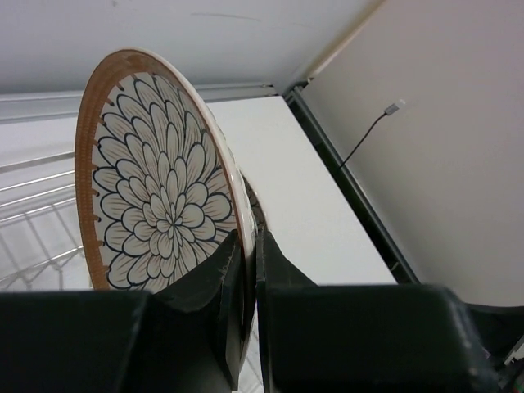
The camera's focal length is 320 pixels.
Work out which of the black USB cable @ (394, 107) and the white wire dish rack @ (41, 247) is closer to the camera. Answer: Pretty sure it's the white wire dish rack.
